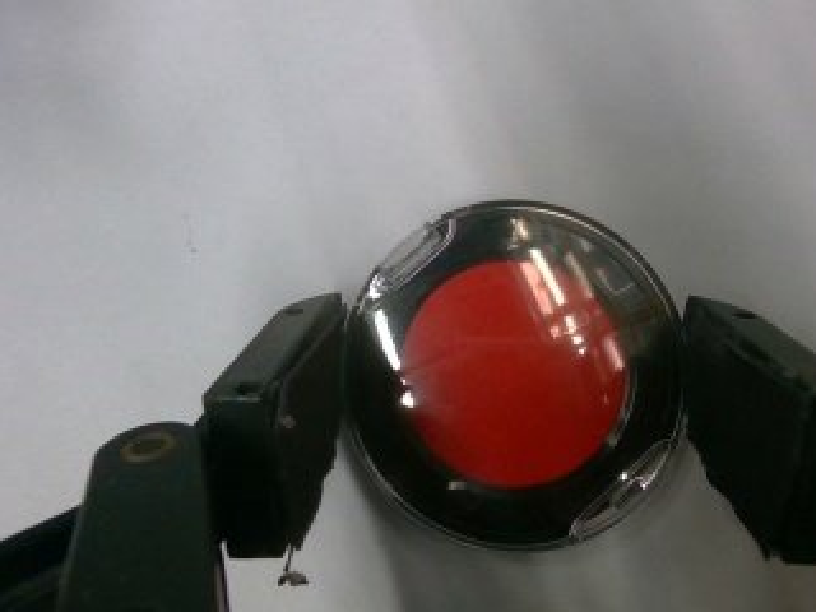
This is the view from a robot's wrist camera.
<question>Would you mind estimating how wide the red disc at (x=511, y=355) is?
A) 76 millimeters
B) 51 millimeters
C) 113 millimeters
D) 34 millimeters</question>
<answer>D</answer>
